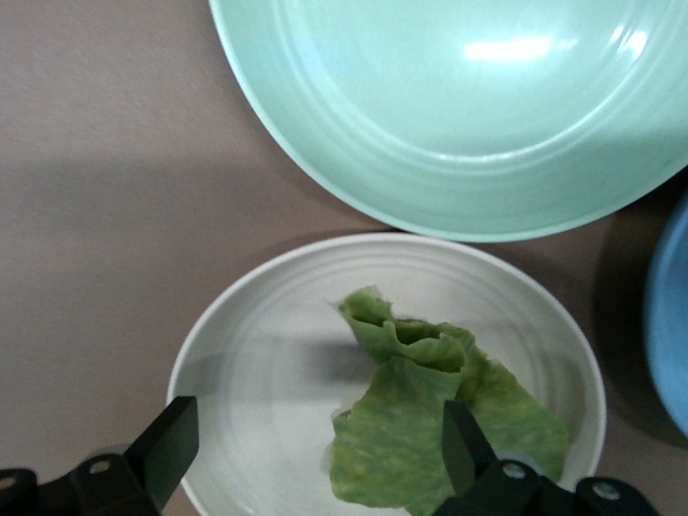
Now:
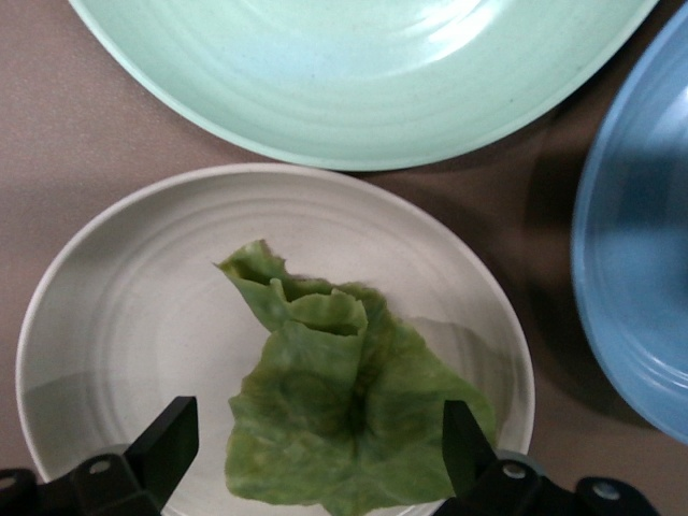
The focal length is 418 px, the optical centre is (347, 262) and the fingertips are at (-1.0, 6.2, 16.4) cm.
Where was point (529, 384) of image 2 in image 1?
[600, 415]
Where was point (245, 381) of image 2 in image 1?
[355, 405]
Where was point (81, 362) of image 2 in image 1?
[209, 385]
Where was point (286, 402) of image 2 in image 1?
[388, 423]
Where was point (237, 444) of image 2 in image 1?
[339, 456]
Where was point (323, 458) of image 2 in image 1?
[417, 470]
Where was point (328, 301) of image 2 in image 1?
[437, 344]
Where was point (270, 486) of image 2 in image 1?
[371, 492]
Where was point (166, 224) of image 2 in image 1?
[294, 273]
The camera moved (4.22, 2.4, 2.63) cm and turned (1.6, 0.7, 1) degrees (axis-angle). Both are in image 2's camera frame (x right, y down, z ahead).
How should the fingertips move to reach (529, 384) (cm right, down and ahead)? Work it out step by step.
In image 1: (600, 415)
Lens distortion: small
Corrected for the turn = (600, 415) rotated by (-1.6, -0.7, -1) degrees = (598, 423)
Disparity in x = 598 − 529 = 69 px
Pixels from centre = 598 − 347 = 251 px
Depth = (focal length × move right − pixels from centre × move ahead) ÷ disparity = (418 × 4.22 − 251 × 2.63) ÷ 69 = (1763.96 − 660.13) ÷ 69 = 1103.83 ÷ 69 = 16.0 cm
Right of the camera = (x − centre x) × depth ÷ focal length = (529 − 347) × 16.0 ÷ 418 = 7.0 cm
Down from the camera = (y − centre y) × depth ÷ focal length = (384 − 262) × 16.0 ÷ 418 = 4.7 cm
Offset = (right, down, depth) − fingertips = (7.0, 4.7, 16.0) − (-1.0, 6.2, 16.4) = (8.0, -1.5, -0.4) cm
Between the fingers? no
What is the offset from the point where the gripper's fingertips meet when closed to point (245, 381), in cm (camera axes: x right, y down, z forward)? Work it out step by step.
In image 1: (355, 405)
Lens distortion: small
Corrected for the turn = (355, 405) rotated by (-1.6, -0.7, -1) degrees = (353, 418)
Disparity in x = 353 − 245 = 108 px
Pixels from centre = 353 − 347 = 6 px
Depth = (focal length × move right − pixels from centre × move ahead) ÷ disparity = (418 × 4.22 − 6 × 2.63) ÷ 108 = (1763.96 − 15.78) ÷ 108 = 1748.18 ÷ 108 = 16.2 cm
Right of the camera = (x − centre x) × depth ÷ focal length = (245 − 347) × 16.2 ÷ 418 = -4.0 cm
Down from the camera = (y − centre y) × depth ÷ focal length = (381 − 262) × 16.2 ÷ 418 = 4.6 cm
Offset = (right, down, depth) − fingertips = (-4.0, 4.6, 16.2) − (-1.0, 6.2, 16.4) = (-3.0, -1.6, -0.2) cm
Between the fingers? maybe
